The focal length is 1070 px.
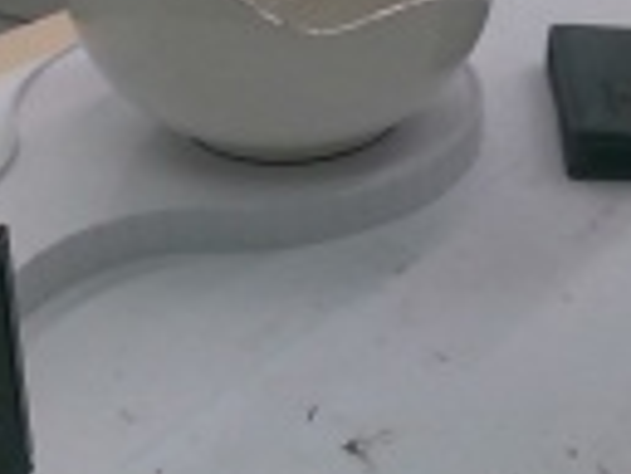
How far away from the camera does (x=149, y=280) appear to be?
31.4cm

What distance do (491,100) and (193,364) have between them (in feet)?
0.604

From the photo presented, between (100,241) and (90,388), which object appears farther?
(100,241)

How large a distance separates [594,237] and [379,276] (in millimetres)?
70

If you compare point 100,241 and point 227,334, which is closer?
point 227,334

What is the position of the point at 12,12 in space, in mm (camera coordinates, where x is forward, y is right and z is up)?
(2221, -623, 462)

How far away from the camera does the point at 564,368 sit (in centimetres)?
27.6

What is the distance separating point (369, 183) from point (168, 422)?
0.350ft

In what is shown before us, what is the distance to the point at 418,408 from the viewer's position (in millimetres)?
265

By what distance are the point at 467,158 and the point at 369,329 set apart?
0.097 metres

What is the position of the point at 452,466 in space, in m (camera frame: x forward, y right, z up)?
(0.248, 0.032, -0.054)

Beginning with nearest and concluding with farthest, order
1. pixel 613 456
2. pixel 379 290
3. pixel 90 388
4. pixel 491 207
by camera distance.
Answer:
1. pixel 613 456
2. pixel 90 388
3. pixel 379 290
4. pixel 491 207

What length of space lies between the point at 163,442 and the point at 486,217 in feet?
0.445

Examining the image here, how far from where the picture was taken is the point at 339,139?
12.77 inches

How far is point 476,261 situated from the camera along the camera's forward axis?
319 millimetres

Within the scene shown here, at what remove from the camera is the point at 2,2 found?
227.5cm

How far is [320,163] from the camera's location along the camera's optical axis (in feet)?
1.118

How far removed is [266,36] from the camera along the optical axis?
11.41 inches

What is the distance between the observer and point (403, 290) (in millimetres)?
307

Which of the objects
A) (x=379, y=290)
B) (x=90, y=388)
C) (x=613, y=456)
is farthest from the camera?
(x=379, y=290)

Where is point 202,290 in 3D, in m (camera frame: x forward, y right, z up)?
(0.309, -0.032, -0.016)

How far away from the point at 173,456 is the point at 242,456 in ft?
0.054
